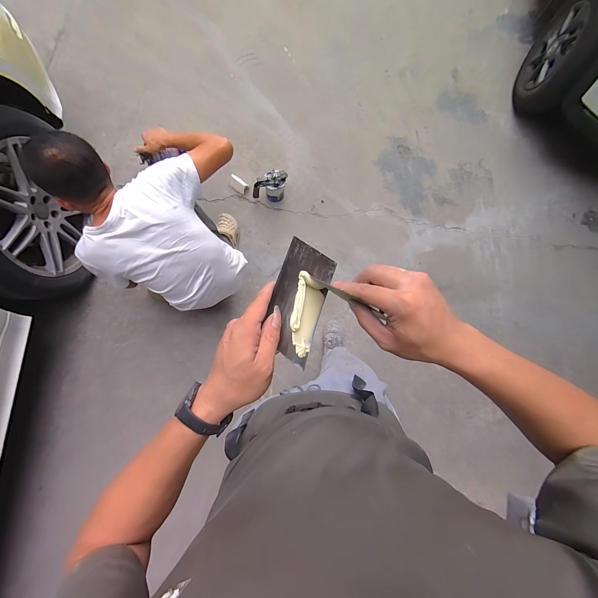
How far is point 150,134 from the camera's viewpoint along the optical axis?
0.969 metres

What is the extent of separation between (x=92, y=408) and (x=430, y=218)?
1971mm

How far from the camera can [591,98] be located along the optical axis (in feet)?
3.924

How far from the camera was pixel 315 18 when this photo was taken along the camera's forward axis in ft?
5.710

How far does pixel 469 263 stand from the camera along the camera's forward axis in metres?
1.507

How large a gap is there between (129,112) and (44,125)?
609 millimetres

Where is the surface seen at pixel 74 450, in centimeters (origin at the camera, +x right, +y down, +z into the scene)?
(-96.6, 65.2, 116.5)

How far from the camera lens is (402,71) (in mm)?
1657

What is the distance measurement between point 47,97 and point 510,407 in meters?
1.755

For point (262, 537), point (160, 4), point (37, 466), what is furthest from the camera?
point (160, 4)

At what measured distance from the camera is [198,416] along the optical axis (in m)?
0.285

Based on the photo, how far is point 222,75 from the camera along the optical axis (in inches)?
64.04

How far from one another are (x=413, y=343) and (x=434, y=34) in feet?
7.311

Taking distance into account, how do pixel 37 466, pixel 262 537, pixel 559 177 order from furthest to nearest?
pixel 559 177 > pixel 37 466 > pixel 262 537

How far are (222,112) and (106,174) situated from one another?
106.2 cm

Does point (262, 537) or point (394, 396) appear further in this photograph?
point (394, 396)

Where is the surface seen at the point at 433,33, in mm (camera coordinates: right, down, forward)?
(805, -1586, 1620)

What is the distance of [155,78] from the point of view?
5.259 ft

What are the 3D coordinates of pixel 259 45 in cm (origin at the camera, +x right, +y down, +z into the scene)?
(-24.7, -157.6, 168.6)

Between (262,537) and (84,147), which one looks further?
(84,147)

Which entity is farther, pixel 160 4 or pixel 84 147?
pixel 160 4

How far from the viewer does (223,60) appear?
164.1 cm

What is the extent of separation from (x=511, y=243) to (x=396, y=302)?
1704 mm
